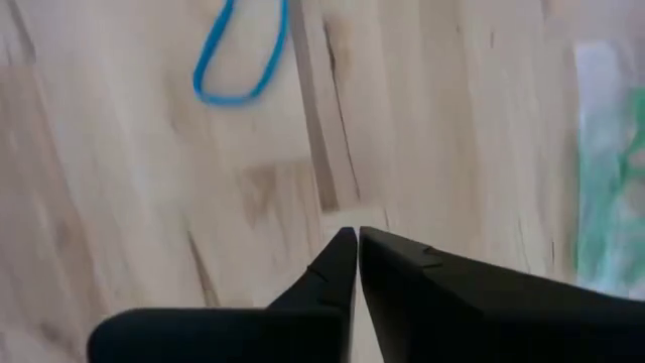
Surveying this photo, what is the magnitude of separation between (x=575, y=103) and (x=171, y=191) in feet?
0.723

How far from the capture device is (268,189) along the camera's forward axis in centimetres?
16.6

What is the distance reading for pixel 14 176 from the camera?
0.498ft

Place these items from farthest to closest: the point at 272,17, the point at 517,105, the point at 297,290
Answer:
the point at 517,105 > the point at 272,17 > the point at 297,290

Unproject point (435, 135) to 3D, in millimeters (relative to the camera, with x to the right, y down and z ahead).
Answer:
(59, -25, 172)

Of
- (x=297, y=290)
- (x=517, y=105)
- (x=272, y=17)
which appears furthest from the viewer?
(x=517, y=105)

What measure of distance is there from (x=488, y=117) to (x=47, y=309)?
0.811 feet

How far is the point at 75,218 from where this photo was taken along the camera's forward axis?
0.157 meters

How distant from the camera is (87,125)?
0.152 meters

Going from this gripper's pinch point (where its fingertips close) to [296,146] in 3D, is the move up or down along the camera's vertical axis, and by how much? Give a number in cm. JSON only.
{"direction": "up", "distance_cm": 3.7}

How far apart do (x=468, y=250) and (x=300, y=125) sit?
0.116 meters

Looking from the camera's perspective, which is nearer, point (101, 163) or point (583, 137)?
point (101, 163)

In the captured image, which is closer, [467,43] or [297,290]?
[297,290]

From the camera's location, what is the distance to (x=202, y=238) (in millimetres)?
166

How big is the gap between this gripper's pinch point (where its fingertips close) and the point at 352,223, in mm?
65

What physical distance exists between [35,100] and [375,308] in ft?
0.573

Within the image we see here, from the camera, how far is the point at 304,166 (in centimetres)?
16.7

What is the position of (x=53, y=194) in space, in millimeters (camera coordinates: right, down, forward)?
(-130, 5, 155)

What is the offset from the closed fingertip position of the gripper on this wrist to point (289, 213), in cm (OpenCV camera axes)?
(-2.8, -0.3, 6.0)

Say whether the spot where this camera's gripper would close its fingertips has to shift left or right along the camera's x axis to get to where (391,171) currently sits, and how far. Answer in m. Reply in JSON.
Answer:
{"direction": "right", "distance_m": 0.025}

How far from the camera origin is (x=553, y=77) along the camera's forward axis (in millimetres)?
175

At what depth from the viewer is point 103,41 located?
147mm

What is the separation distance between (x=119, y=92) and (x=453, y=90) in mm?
164

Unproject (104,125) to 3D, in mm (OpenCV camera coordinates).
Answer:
(-104, -27, 153)

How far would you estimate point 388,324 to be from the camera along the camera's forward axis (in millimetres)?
67

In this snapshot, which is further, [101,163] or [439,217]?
[439,217]

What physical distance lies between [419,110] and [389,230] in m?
0.065
